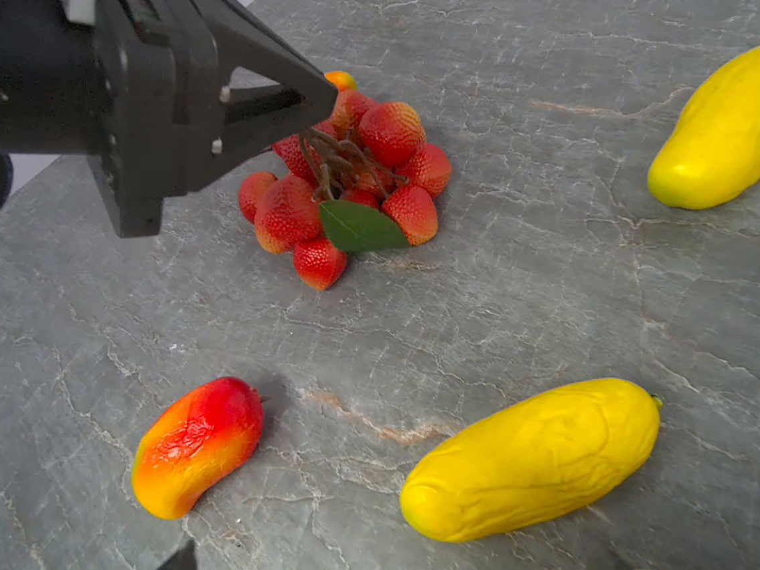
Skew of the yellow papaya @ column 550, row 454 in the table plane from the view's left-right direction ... 18°
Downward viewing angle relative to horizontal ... 53°
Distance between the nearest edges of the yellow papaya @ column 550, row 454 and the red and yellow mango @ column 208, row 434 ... 0.10 metres
